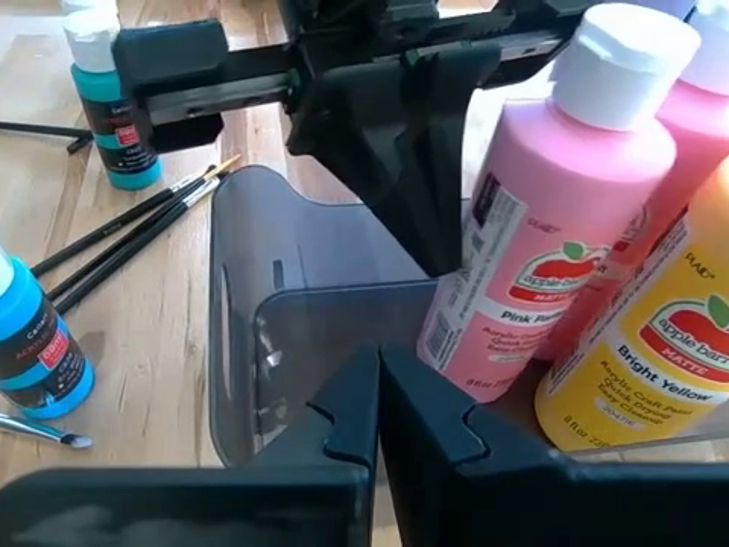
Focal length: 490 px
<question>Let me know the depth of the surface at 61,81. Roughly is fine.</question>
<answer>37 cm</answer>
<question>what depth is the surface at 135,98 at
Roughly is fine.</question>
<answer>14 cm</answer>
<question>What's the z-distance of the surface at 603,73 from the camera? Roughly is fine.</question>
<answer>12 cm</answer>
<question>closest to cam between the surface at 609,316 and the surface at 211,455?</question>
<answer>the surface at 609,316</answer>
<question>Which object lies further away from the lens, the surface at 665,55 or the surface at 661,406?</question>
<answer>the surface at 661,406</answer>
